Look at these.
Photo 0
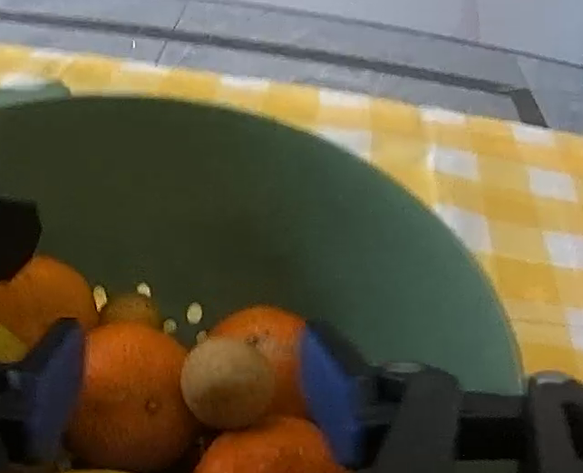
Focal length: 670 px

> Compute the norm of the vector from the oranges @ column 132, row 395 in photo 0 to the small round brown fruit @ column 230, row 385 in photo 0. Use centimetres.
~2.8 centimetres
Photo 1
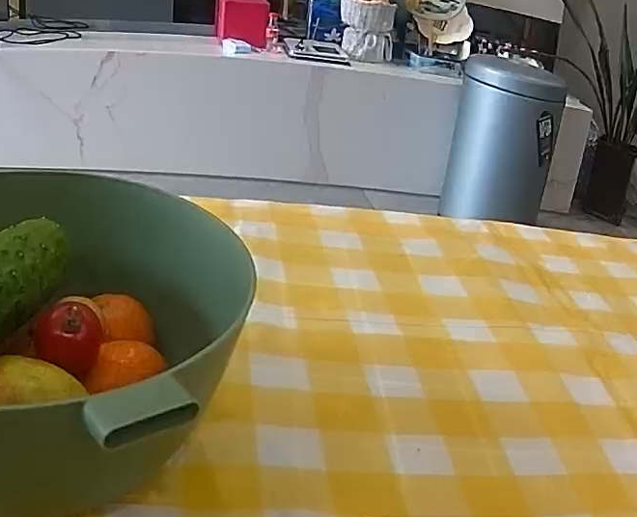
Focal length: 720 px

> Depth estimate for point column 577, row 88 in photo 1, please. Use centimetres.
~207.3 centimetres
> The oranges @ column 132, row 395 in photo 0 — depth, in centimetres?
~18.2 centimetres
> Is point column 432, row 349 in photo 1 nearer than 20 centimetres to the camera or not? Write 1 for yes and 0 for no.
0
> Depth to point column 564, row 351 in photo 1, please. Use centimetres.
~43.5 centimetres
